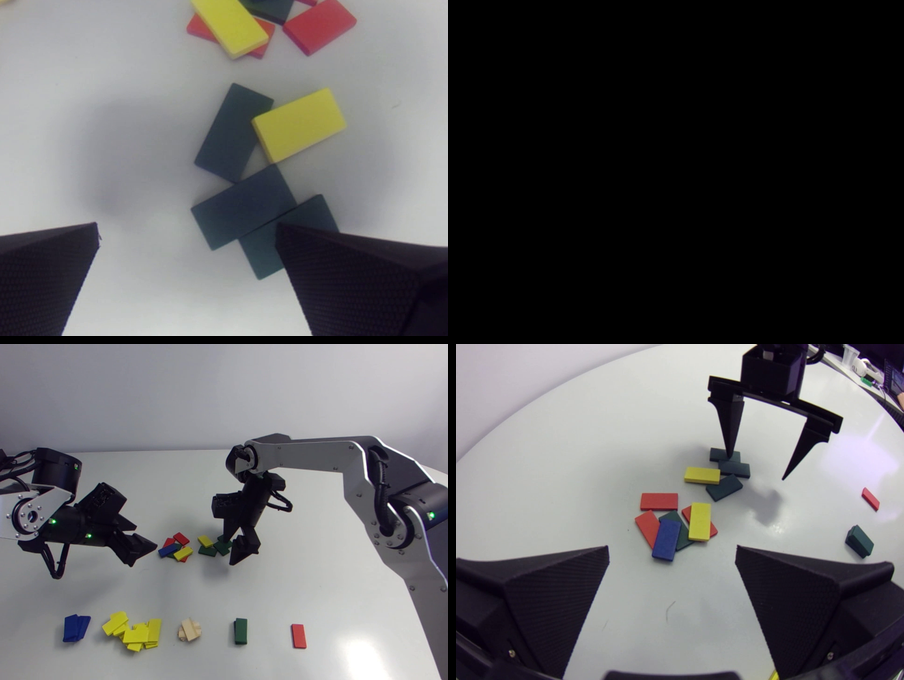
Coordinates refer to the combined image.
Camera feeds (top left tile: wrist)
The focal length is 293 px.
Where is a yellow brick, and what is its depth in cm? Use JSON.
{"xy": [298, 124], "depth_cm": 12.2}
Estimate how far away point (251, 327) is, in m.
0.115
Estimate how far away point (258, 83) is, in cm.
13.6
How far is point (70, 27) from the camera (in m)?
0.158
